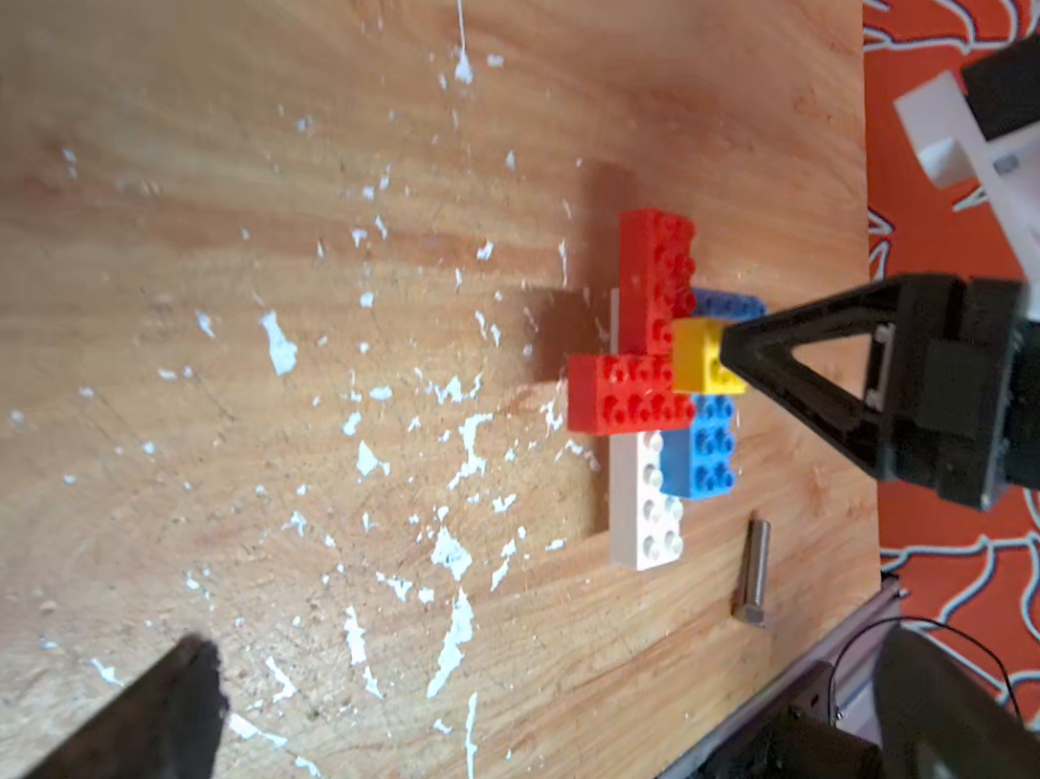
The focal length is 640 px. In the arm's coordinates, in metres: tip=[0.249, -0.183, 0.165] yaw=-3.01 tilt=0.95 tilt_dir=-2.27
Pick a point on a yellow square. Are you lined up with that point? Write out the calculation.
Yellow square: pixel (702, 375)
Going straight down, the gripper lands at: (182, 521)
Offset right in the picture ≈ 0.205 m
Offset up in the picture ≈ 0.042 m
Picture right, in the arm's axes = (cos(yaw), sin(yaw)) = (cos(-3.01), sin(-3.01)) = (-0.991, -0.131)
Picture up, in the arm's axes = (-sin(yaw), cos(yaw)) = (0.131, -0.991)
Move = offset right × picture right + offset up × picture up = 0.205 × (-0.991, -0.131) + 0.042 × (0.131, -0.991) = (-0.198, -0.068) m
Target = tip + move = (0.249, -0.183) + (-0.198, -0.068) = (0.051, -0.251) m
Distance to move = √((-0.198)² + (-0.068)²) = 0.209 m
Lined up (within 0.02 m)? 0.209 ≥ 0.02, so no
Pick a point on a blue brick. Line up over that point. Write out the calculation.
Blue brick: pixel (697, 450)
Going straight down, the gripper lands at: (182, 521)
Offset right in the picture ≈ 0.225 m
Offset up in the picture ≈ 0.008 m
Picture right, in the arm's axes = (cos(yaw), sin(yaw)) = (cos(-3.01), sin(-3.01)) = (-0.991, -0.131)
Picture up, in the arm's axes = (-sin(yaw), cos(yaw)) = (0.131, -0.991)
Move = offset right × picture right + offset up × picture up = 0.225 × (-0.991, -0.131) + 0.008 × (0.131, -0.991) = (-0.222, -0.037) m
Target = tip + move = (0.249, -0.183) + (-0.222, -0.037) = (0.027, -0.220) m
Distance to move = √((-0.222)² + (-0.037)²) = 0.225 m
Lined up to begin with (within 0.02 m)? 0.225 ≥ 0.02, so no
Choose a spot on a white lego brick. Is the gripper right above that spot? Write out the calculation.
White lego brick: pixel (645, 513)
Going straight down, the gripper lands at: (182, 521)
Offset right in the picture ≈ 0.207 m
Offset up in the picture ≈ -0.021 m
Picture right, in the arm's axes = (cos(yaw), sin(yaw)) = (cos(-3.01), sin(-3.01)) = (-0.991, -0.131)
Picture up, in the arm's axes = (-sin(yaw), cos(yaw)) = (0.131, -0.991)
Move = offset right × picture right + offset up × picture up = 0.207 × (-0.991, -0.131) + (-0.021) × (0.131, -0.991) = (-0.208, -0.006) m
Target = tip + move = (0.249, -0.183) + (-0.208, -0.006) = (0.041, -0.189) m
Distance to move = √((-0.208)² + (-0.006)²) = 0.208 m
Lined up (within 0.02 m)? 0.208 ≥ 0.02, so no
